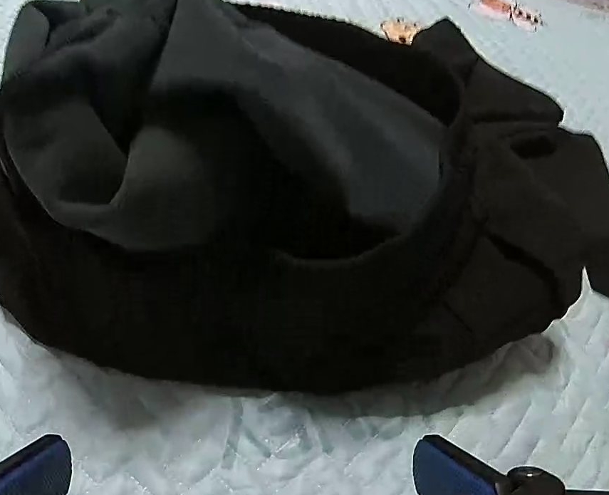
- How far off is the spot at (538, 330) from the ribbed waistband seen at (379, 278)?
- about 0.113 m
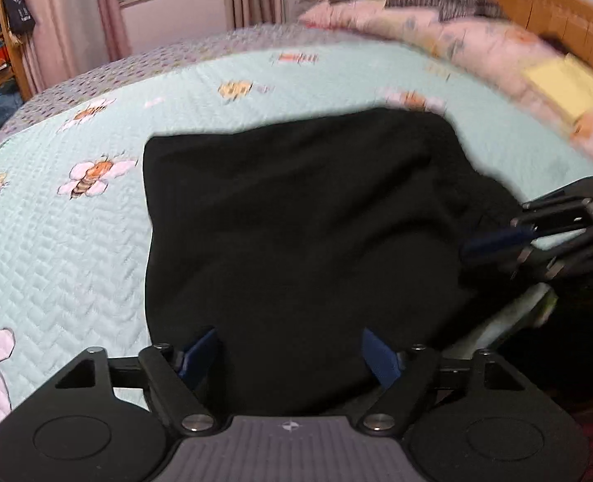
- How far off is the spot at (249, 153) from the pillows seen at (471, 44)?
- about 0.904 m
